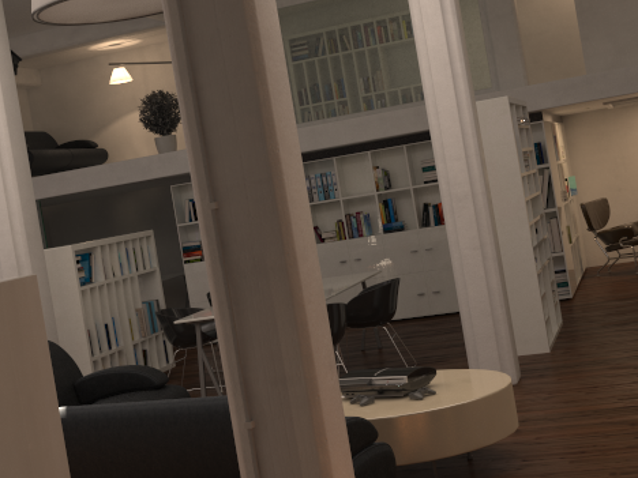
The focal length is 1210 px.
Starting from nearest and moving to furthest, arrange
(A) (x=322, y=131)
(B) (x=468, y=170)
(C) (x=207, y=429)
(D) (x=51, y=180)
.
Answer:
(C) (x=207, y=429) → (B) (x=468, y=170) → (A) (x=322, y=131) → (D) (x=51, y=180)

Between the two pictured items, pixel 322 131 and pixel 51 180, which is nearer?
pixel 322 131

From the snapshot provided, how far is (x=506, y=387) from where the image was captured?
26.9 feet

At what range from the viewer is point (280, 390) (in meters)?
5.15

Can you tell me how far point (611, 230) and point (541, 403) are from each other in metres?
9.25

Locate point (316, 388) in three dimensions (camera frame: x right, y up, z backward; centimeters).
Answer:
(-1, -63, -514)

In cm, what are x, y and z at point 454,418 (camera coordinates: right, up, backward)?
(85, -114, -781)

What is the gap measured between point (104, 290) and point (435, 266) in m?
5.36

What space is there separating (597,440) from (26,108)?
56.4 ft

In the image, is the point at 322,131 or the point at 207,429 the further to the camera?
the point at 322,131

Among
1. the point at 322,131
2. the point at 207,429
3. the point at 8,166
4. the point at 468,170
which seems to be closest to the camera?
the point at 207,429

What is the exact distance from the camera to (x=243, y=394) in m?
5.17

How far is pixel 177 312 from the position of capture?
547 inches

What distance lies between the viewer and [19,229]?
1246cm

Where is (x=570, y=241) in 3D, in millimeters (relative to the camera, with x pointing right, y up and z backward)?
(3663, -35, -18102)

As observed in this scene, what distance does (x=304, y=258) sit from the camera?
523cm

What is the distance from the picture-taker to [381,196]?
1773 cm

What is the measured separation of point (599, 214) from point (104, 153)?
9154 mm

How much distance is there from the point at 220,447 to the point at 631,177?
1621 centimetres

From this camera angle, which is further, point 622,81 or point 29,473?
point 622,81

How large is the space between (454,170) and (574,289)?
271 inches

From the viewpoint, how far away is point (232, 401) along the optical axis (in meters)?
5.21

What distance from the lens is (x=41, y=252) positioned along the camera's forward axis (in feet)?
41.9
